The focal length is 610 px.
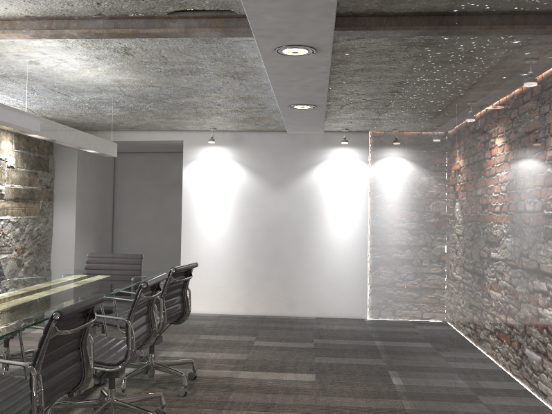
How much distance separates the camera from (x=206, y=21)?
9.71 ft

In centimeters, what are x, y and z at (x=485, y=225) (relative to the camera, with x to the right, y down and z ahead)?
(74, 7, 221)

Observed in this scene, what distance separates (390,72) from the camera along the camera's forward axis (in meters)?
4.10

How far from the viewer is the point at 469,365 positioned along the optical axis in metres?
2.43

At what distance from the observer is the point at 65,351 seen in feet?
8.19

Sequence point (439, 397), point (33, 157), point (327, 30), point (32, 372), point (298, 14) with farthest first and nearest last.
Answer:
point (33, 157)
point (439, 397)
point (327, 30)
point (298, 14)
point (32, 372)

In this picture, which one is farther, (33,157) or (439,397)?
(33,157)

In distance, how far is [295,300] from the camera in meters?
7.15

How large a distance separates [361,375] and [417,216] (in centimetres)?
154

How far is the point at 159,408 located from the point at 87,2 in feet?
7.46

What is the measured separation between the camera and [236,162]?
284 inches

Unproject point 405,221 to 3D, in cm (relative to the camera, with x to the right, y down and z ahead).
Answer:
(87, 10, 417)

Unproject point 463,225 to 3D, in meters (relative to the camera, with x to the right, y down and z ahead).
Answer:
(0.76, 0.07, 2.53)

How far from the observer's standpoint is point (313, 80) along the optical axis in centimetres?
374

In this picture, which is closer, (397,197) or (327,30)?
(327,30)

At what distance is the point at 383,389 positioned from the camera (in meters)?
4.28

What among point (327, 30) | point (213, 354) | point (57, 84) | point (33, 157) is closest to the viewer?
point (327, 30)

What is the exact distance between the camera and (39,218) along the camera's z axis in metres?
6.98

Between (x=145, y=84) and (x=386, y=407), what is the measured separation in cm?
284

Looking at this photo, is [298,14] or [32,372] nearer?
[32,372]

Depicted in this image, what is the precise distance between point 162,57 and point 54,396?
7.14 feet

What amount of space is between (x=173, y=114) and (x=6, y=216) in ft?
6.64

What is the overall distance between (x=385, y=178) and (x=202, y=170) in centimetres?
263
